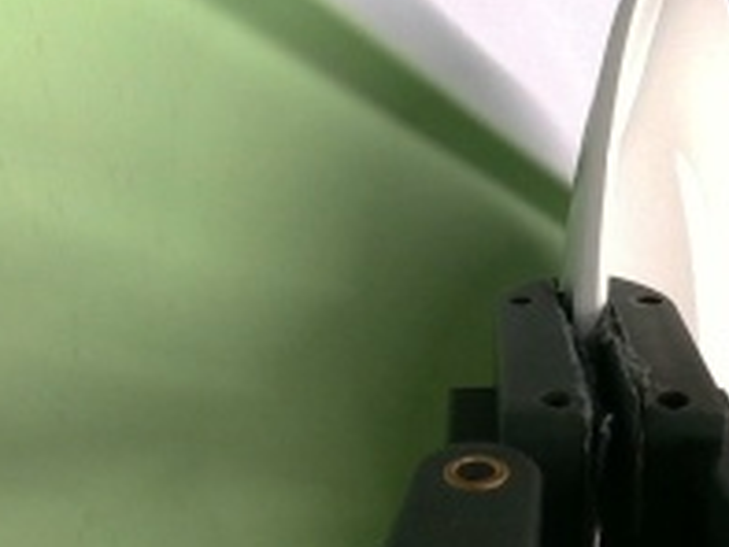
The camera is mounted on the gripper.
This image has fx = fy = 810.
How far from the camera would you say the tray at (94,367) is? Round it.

It's 12 centimetres away.

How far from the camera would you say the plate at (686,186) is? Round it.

It's 23 centimetres away.

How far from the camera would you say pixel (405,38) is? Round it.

It's 23 centimetres away.

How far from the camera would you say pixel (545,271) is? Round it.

It's 24 centimetres away.

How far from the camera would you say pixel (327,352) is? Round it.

It's 16 centimetres away.

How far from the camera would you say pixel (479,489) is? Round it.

It's 7 centimetres away.

